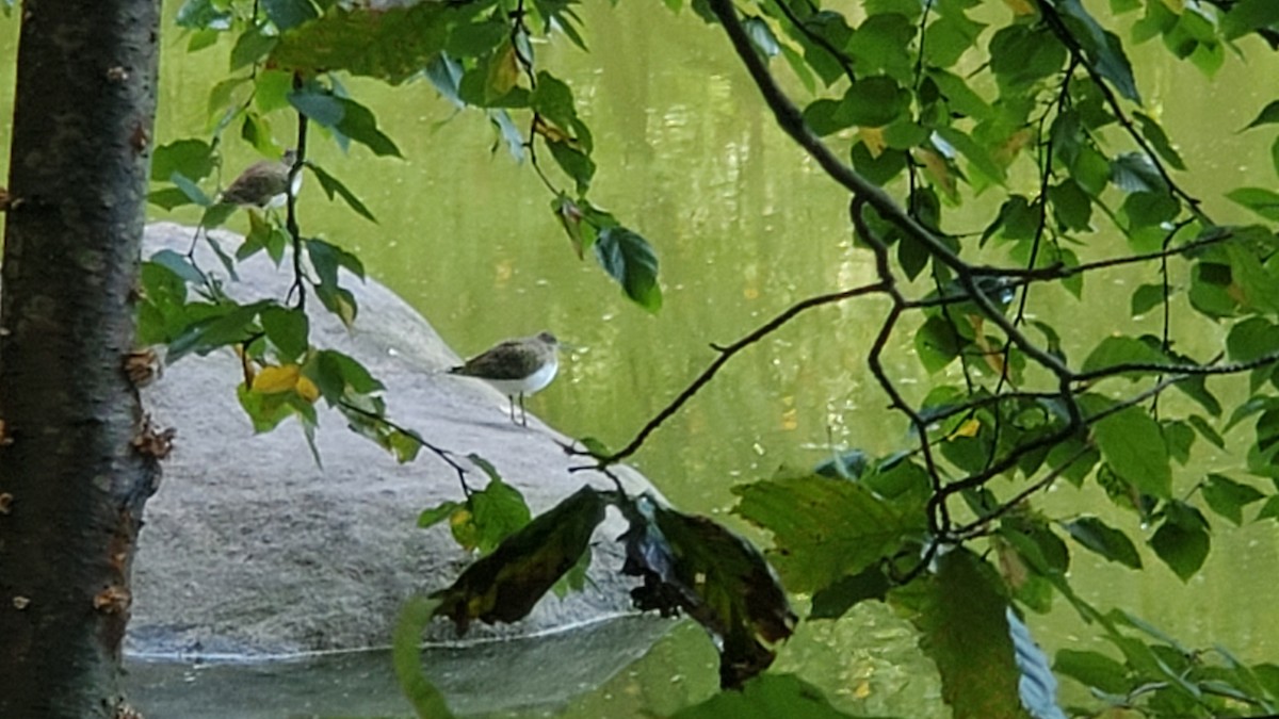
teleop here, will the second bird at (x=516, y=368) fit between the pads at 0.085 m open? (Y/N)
N
